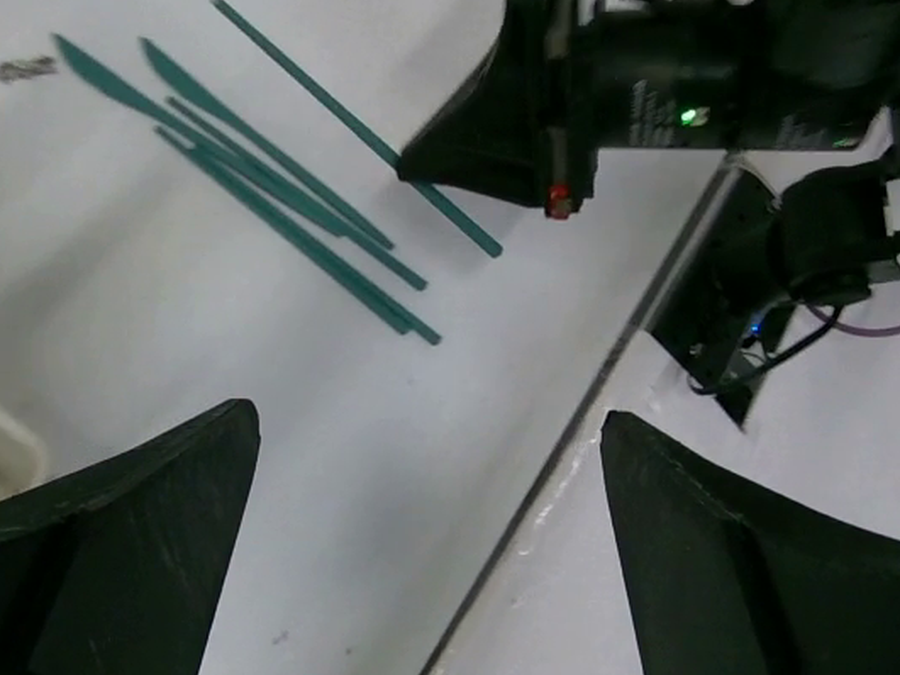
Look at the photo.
Question: Tell me whether the teal utensil at (165,65) is left or right of the end effector.
Answer: left

Question: How far forward until the jaws are level with the teal utensil at (165,65) (m)?
Answer: 0.290 metres

